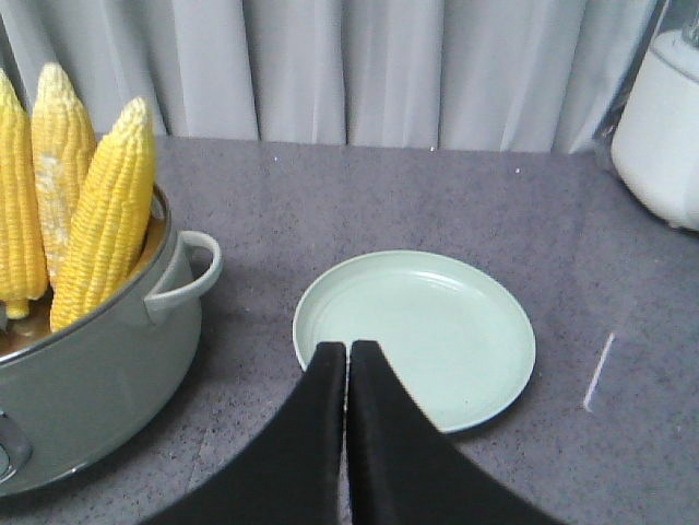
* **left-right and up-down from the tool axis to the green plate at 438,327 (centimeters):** right by 8.0; down by 16.9
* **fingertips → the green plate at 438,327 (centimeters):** 36.8
